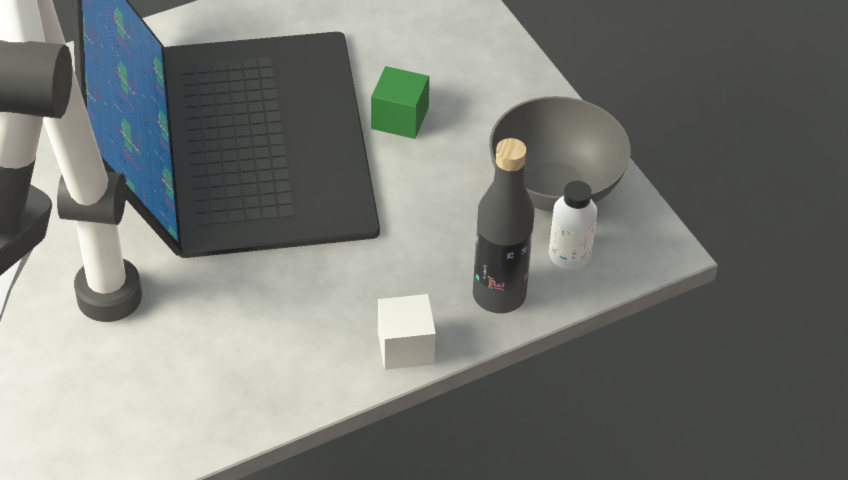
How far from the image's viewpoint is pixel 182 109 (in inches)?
86.07

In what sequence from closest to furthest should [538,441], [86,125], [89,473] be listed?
1. [86,125]
2. [89,473]
3. [538,441]

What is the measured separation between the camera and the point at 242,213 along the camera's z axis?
2.078m

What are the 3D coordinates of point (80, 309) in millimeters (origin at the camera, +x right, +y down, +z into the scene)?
(-375, 76, 1991)

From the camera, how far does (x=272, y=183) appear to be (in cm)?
210.9

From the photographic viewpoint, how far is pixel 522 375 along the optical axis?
107.77 inches

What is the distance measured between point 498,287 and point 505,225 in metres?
0.099

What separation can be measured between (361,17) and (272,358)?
0.549 metres

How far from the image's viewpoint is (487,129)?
2192 mm

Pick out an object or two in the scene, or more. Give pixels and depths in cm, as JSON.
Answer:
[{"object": "bowl", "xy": [564, 147], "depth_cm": 215.8}, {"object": "bottle", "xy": [573, 227], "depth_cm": 199.7}]

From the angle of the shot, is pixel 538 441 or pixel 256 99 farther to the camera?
pixel 538 441

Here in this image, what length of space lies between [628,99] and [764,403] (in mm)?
655

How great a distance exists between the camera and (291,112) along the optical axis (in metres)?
2.187

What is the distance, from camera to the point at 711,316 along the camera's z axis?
9.248 ft

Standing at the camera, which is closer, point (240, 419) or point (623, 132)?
point (240, 419)

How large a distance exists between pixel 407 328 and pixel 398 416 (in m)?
0.779

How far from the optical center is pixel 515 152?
6.067 ft

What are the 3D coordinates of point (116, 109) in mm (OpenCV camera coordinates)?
(-339, -144, 2012)
